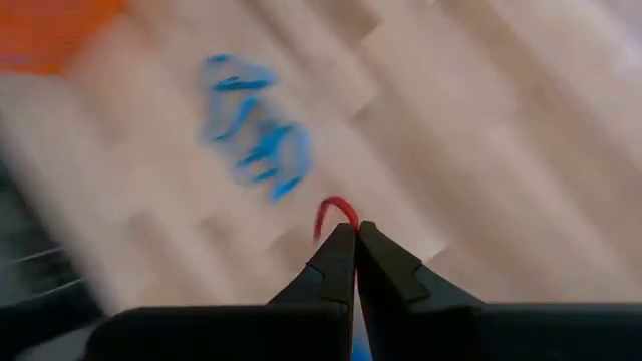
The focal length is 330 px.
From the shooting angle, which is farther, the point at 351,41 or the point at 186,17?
the point at 186,17

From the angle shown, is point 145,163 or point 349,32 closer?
point 349,32

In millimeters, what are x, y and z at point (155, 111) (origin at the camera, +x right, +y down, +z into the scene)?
(-182, -75, 344)

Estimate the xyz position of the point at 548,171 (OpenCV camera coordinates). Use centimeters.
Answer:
(18.9, -0.9, 27.7)

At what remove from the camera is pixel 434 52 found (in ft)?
0.960

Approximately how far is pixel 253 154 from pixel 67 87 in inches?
9.34

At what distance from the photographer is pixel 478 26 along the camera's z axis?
286 mm

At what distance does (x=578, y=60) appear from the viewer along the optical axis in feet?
0.892

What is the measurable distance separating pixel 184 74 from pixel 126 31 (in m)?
0.086

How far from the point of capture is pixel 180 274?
339 mm

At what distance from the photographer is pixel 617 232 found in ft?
0.879

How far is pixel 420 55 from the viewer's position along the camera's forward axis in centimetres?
29.5

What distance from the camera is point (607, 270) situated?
270 millimetres

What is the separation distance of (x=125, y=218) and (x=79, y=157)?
3.51 inches

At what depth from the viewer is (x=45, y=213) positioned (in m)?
0.370

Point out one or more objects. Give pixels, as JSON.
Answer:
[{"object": "red rubber band", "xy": [336, 213]}]

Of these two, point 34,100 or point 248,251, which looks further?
point 34,100

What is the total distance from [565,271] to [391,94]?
21.4 cm
